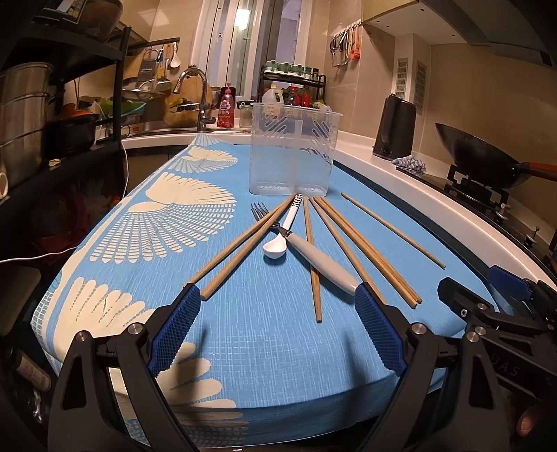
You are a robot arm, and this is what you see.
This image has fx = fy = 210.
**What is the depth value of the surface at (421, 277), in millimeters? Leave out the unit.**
199

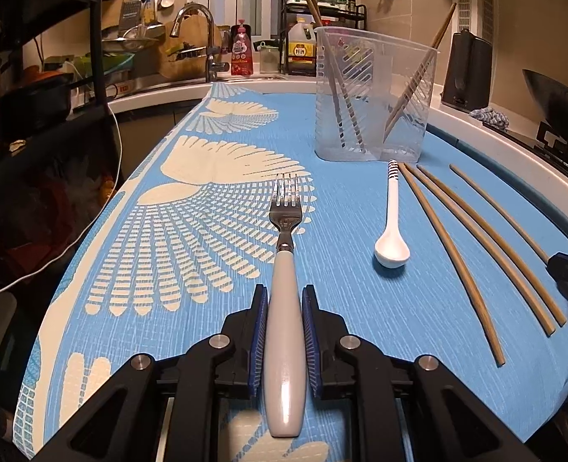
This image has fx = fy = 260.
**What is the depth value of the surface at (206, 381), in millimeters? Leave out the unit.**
61

